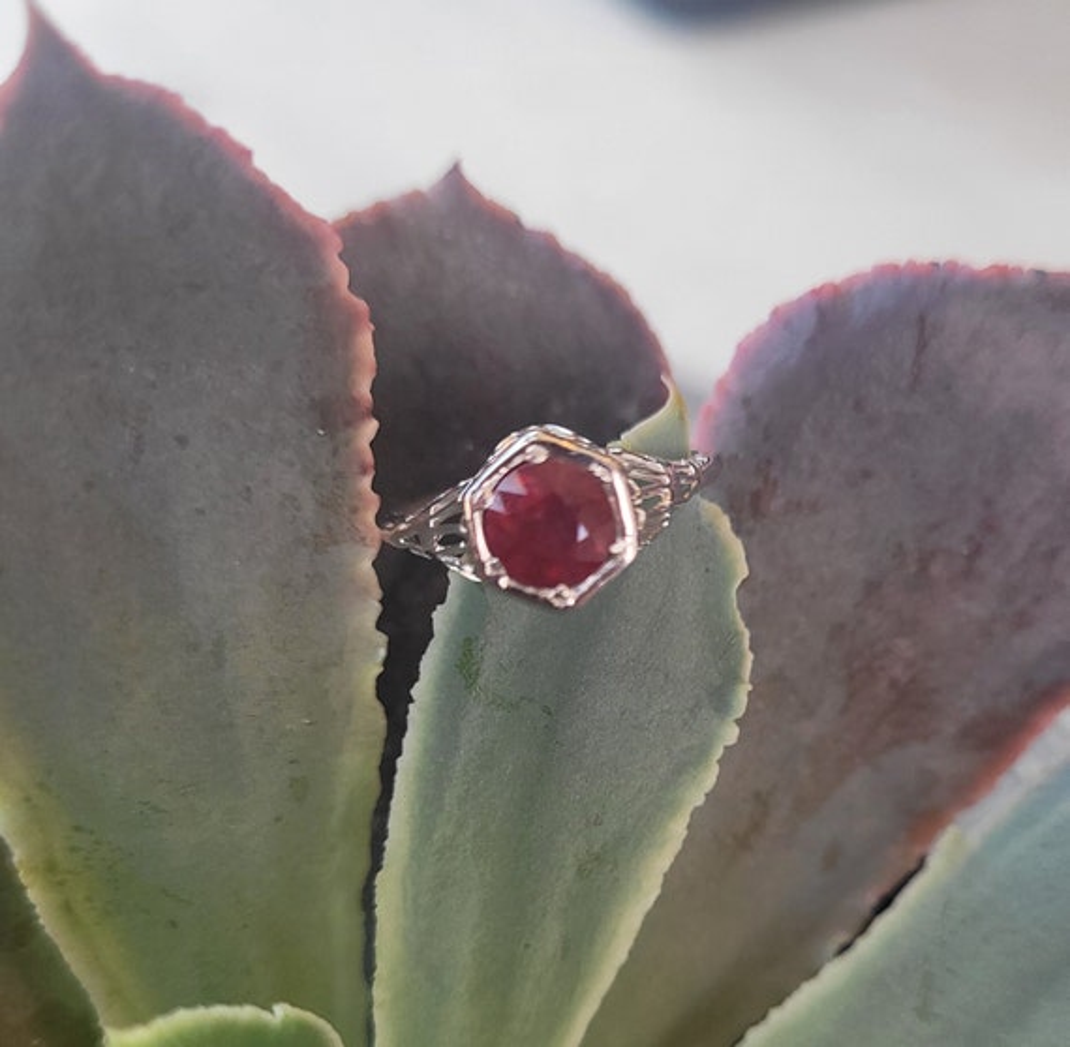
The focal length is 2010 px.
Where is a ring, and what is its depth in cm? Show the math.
Location: (549, 513)
Edges: (391, 543), (710, 468)
Size in pixels = √((710 − 391)² + (543 − 468)²) = 328 px
True size ≈ 1.6 cm
Depth = focal length × true size ÷ size in pixels = 2010 × 1.6 ÷ 328 = 9.8 cm
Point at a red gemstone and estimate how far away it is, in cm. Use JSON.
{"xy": [550, 522], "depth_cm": 9.9}
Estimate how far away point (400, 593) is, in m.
0.103
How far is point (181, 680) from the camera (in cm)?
9.5
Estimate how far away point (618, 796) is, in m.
0.098
